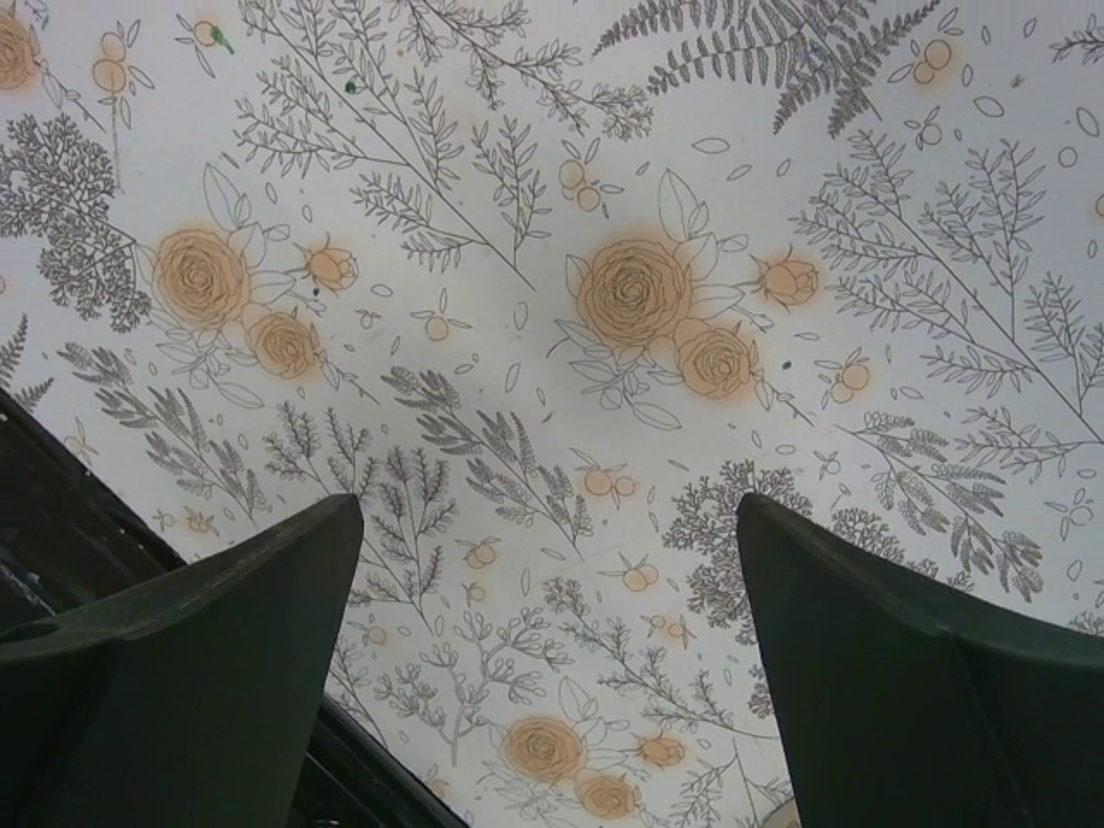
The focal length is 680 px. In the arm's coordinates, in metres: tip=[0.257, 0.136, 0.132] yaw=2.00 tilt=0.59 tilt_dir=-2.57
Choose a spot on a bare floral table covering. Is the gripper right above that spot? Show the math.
Bare floral table covering: pixel (549, 276)
Going straight down, the gripper lands at: (581, 382)
Offset right in the image ≈ -0.013 m
Offset up in the image ≈ 0.041 m
Image right, in the arm's axes = (cos(yaw), sin(yaw)) = (cos(2.00), sin(2.00)) = (-0.416, 0.909)
Image up, in the arm's axes = (-sin(yaw), cos(yaw)) = (-0.909, -0.416)
Move = offset right * image right + offset up * image up = -0.013 * (-0.416, 0.909) + 0.041 * (-0.909, -0.416) = (-0.032, -0.029) m
Target = tip + move = (0.257, 0.136) + (-0.032, -0.029) = (0.225, 0.107) m
Distance to move = sqrt((-0.032)^2 + (-0.029)^2) = 0.043 m
Lined up (within 0.02 m)? 0.043 >= 0.02, so no
